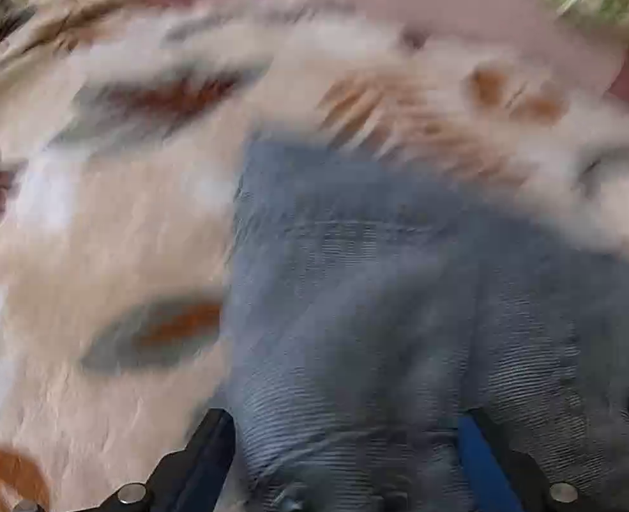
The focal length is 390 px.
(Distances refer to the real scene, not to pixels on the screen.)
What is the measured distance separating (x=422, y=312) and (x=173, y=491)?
0.319 ft

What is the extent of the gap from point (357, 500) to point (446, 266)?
9.2cm

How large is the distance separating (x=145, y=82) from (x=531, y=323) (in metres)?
0.285

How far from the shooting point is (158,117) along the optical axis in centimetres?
22.4

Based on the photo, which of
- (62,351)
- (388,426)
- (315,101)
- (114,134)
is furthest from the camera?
(315,101)

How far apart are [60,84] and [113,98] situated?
0.072 metres

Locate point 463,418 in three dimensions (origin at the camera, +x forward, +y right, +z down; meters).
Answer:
(0.102, 0.044, 0.047)

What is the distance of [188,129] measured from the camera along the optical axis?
0.716 ft

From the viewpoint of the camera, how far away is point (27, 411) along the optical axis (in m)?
0.114

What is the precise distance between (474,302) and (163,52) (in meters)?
0.304

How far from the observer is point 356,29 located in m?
0.348

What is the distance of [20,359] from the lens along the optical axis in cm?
12.5

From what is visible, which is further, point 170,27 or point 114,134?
point 170,27

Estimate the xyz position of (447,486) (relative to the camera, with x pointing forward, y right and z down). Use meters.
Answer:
(0.095, 0.038, 0.066)

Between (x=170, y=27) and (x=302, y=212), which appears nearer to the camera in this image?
(x=302, y=212)

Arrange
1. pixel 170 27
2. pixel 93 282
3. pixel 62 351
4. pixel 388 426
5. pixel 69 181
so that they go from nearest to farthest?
1. pixel 388 426
2. pixel 62 351
3. pixel 93 282
4. pixel 69 181
5. pixel 170 27

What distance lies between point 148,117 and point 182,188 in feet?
0.248

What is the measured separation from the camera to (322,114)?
0.798ft

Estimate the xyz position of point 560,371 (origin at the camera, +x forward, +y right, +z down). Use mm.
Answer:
(123, 94, 41)

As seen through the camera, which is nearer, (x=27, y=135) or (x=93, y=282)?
(x=93, y=282)

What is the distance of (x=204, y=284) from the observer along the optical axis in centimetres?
15.9

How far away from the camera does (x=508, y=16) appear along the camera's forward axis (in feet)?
1.300

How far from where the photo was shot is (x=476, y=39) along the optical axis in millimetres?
428
